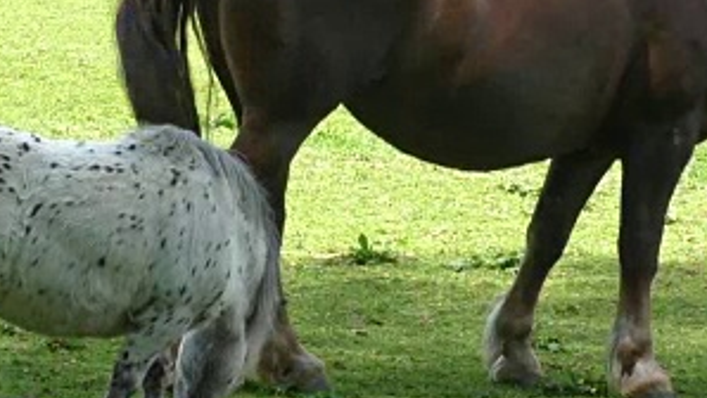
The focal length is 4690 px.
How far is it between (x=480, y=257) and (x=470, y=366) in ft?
13.1

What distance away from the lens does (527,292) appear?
1681 centimetres

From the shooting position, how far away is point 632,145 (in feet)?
54.0

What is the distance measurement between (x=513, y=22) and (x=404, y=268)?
457 cm

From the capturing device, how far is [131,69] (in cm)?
1496

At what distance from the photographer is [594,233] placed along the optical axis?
74.5 ft

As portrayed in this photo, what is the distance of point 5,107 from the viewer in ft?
89.0

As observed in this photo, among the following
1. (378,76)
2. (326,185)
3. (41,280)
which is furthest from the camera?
(326,185)

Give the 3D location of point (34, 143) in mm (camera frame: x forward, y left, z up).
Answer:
(13056, 888, 155)

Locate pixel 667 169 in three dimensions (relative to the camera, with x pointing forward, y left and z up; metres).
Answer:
(16.43, -1.10, 0.10)

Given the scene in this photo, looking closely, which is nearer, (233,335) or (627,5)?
(233,335)

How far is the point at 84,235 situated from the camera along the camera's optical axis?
1287 cm

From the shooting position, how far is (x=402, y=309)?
1879 centimetres

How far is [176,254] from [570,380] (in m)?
4.01

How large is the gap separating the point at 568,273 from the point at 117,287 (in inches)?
311

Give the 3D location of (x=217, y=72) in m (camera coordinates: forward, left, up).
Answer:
(15.76, 0.46, 0.43)

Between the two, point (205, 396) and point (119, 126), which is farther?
point (119, 126)

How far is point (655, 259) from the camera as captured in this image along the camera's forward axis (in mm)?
16697

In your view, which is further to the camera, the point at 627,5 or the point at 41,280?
the point at 627,5

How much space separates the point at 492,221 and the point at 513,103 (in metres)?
7.10

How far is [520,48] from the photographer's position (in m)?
15.9

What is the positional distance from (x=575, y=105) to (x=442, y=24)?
713mm

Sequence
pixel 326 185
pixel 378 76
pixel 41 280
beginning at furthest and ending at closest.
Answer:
pixel 326 185, pixel 378 76, pixel 41 280
